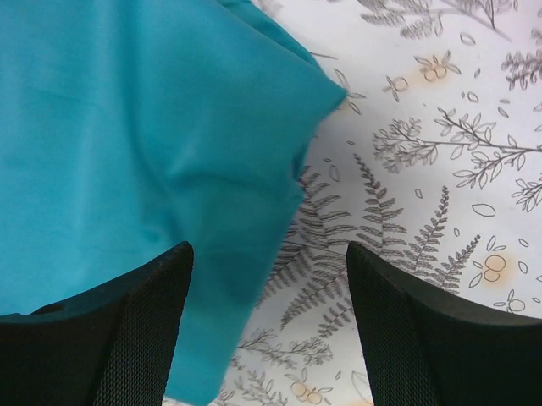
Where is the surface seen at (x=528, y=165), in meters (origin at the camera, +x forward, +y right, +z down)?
(0.143, 0.112, -0.018)

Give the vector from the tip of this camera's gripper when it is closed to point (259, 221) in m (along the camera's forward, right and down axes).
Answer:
(0.008, -0.004, -0.012)

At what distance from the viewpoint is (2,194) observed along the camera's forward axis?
166 millimetres

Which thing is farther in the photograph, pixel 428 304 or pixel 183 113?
pixel 183 113

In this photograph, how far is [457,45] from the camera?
138 millimetres

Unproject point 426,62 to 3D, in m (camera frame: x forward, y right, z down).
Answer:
(0.142, 0.067, -0.062)

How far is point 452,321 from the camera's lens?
6.2cm

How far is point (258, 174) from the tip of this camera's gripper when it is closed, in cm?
3.4

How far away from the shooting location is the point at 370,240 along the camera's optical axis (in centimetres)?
16.4

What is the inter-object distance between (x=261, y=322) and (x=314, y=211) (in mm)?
71

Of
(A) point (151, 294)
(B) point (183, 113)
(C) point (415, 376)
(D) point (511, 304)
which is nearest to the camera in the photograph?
(C) point (415, 376)

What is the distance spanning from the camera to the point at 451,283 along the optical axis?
161mm

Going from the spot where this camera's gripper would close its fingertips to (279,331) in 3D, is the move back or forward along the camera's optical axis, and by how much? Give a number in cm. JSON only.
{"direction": "forward", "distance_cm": 3.6}

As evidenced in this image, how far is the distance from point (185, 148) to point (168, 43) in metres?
0.04

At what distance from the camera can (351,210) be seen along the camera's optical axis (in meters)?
0.16

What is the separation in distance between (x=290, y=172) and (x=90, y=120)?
0.10 m

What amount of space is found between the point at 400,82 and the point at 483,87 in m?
0.03

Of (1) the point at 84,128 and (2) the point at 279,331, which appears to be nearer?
(1) the point at 84,128

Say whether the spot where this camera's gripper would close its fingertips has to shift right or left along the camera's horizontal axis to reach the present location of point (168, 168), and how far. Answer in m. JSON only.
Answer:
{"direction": "left", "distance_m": 0.045}

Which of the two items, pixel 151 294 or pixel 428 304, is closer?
pixel 428 304

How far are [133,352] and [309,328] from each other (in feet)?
0.37

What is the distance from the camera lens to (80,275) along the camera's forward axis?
0.17 m

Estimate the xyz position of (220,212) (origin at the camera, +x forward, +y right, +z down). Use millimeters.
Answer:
(153, -23, 3)

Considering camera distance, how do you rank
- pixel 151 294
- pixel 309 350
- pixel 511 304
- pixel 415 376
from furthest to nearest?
pixel 309 350 → pixel 511 304 → pixel 151 294 → pixel 415 376

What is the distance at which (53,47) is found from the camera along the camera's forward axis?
147 mm

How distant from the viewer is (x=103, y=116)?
0.487ft
